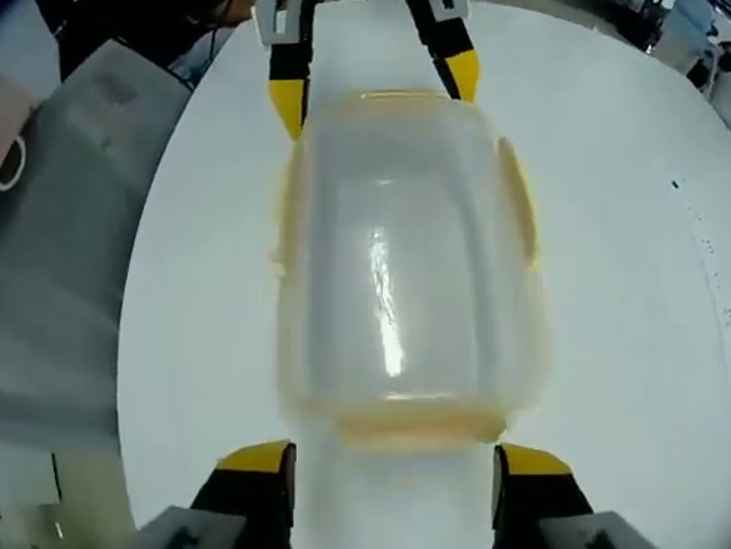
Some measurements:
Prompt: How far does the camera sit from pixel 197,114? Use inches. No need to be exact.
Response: Approximately 12 inches.

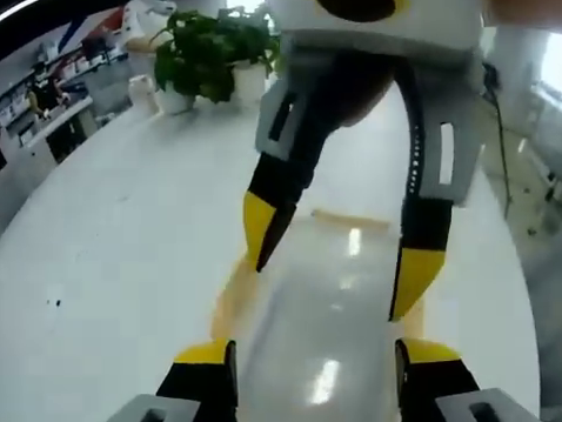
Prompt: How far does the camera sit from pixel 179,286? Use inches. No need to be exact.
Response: Approximately 10 inches.

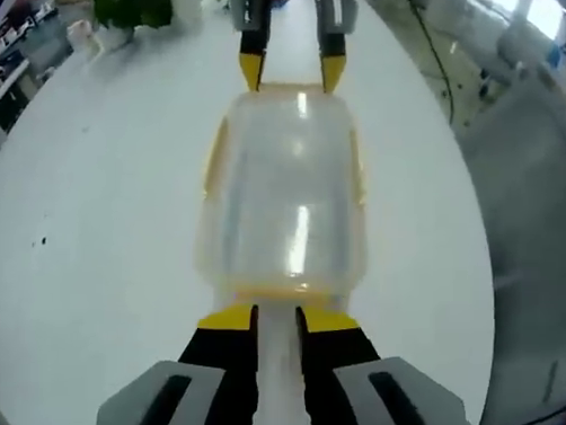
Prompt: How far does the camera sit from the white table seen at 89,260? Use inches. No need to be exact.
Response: Approximately 8 inches.

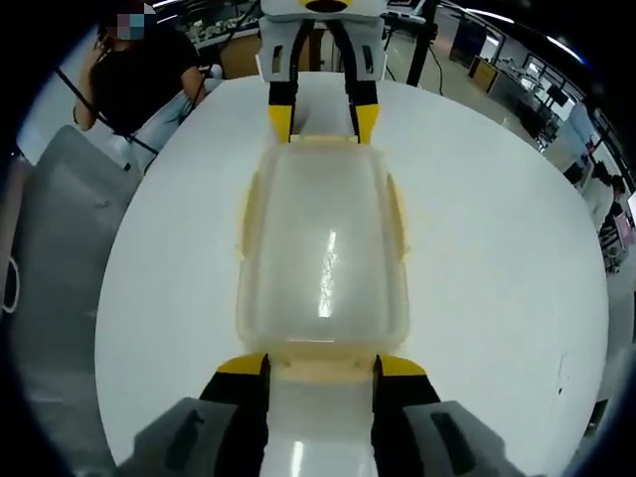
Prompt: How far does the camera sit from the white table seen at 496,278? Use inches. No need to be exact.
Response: Approximately 5 inches.

